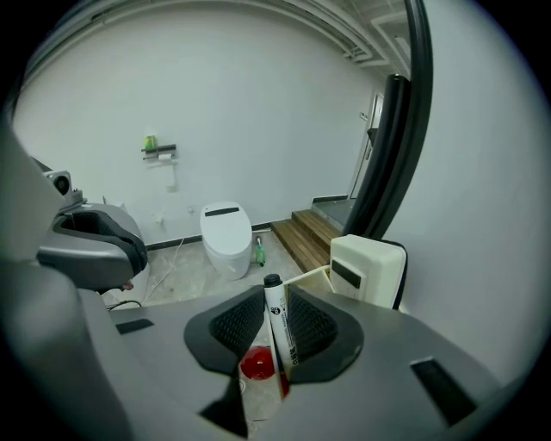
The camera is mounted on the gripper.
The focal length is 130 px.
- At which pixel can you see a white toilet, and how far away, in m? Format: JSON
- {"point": [225, 237], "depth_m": 0.92}
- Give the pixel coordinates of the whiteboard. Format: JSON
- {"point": null}
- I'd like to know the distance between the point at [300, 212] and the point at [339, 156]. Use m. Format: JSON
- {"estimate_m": 1.05}
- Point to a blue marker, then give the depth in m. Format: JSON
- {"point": null, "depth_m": null}
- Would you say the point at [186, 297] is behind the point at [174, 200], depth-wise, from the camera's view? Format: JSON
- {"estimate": false}
